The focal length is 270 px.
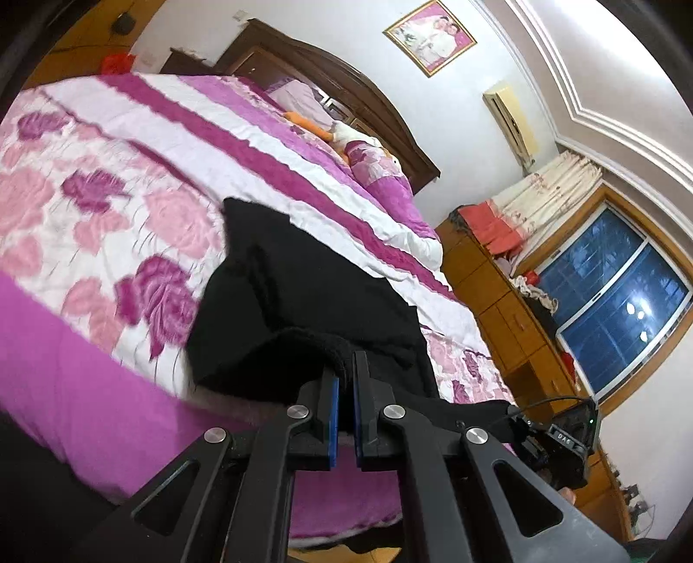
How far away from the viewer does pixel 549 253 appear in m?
2.04

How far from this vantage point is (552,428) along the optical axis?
0.23 m

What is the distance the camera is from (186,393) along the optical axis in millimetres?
173

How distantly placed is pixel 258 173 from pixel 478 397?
2.539 ft

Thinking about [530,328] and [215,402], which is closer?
[215,402]

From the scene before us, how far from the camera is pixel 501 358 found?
1608 millimetres

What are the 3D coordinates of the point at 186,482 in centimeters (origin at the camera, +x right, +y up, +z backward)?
(-4.4, -5.2, -4.9)

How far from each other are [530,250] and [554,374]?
1286 millimetres

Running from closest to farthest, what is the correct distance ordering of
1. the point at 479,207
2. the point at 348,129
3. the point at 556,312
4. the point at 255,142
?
1. the point at 255,142
2. the point at 348,129
3. the point at 556,312
4. the point at 479,207

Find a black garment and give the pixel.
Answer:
[302,294]

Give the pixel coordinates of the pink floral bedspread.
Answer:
[86,181]

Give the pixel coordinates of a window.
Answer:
(606, 303)

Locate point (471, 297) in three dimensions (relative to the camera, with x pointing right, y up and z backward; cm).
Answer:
(102.2, -5.0, -202.6)

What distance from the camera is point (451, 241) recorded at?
8.047 feet

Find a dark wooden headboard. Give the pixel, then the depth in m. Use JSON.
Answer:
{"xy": [347, 91], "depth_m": 1.642}

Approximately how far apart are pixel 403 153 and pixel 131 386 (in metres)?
2.39

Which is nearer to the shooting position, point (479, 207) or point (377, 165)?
point (377, 165)

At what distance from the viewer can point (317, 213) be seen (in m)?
0.58

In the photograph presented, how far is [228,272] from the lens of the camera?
0.27 metres

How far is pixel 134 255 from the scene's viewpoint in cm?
19.3

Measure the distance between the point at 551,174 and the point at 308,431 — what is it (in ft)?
10.35
